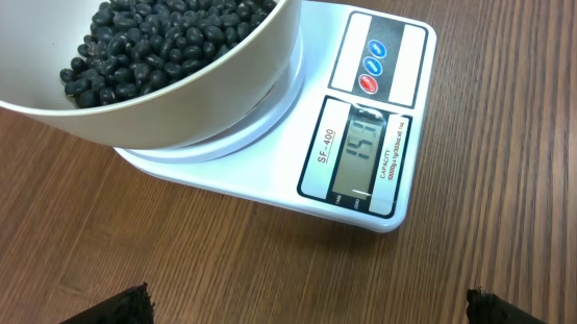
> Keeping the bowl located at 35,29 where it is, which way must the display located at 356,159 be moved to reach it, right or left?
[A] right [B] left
B
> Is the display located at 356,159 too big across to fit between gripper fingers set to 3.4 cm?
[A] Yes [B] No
B
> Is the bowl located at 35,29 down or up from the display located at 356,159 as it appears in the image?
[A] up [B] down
A
